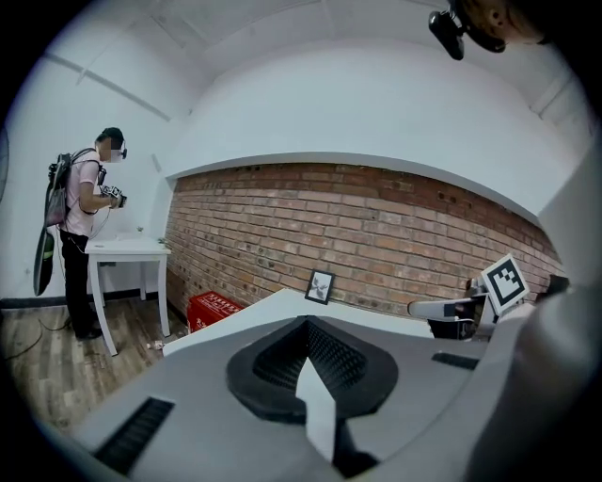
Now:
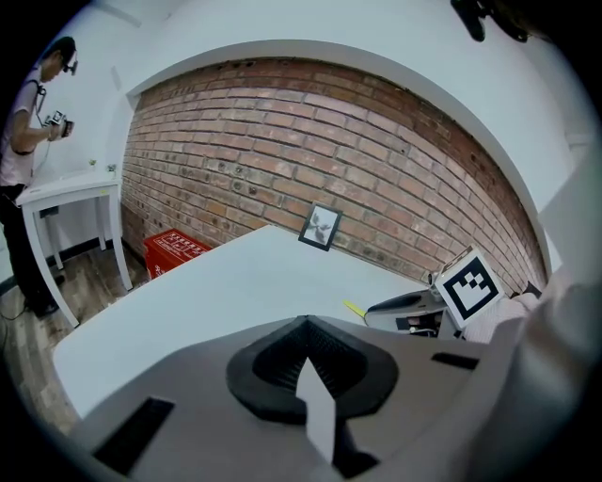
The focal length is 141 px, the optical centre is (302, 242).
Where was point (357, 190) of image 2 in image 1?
[344, 256]
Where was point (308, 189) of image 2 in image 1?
[309, 260]
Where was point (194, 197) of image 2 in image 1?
[229, 268]
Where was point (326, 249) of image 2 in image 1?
[326, 303]
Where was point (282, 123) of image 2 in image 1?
[286, 216]
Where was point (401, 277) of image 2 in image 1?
[396, 317]
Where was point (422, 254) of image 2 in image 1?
[412, 294]
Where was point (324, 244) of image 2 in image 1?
[324, 299]
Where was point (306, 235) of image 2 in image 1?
[309, 294]
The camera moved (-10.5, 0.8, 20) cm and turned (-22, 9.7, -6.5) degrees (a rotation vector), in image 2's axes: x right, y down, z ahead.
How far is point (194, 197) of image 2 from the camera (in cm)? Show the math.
In image 1: (229, 268)
Lens distortion: too large to triangulate
Estimated depth ≈ 57.3 cm
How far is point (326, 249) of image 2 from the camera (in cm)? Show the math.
In image 1: (326, 303)
Lens distortion: small
Without the rotation = (326, 303) rotated by (22, -9.7, 6.5) degrees = (297, 246)
Disparity in x = 297 − 326 = -29 px
Pixels from centre = 297 − 302 = -5 px
Depth = (focal length × move right − pixels from centre × move ahead) ÷ disparity = (141 × (-10.5) − (-5) × 20) ÷ (-29) = (-1480.5 − (-100)) ÷ (-29) = -1380.5 ÷ (-29) = 47.6 cm
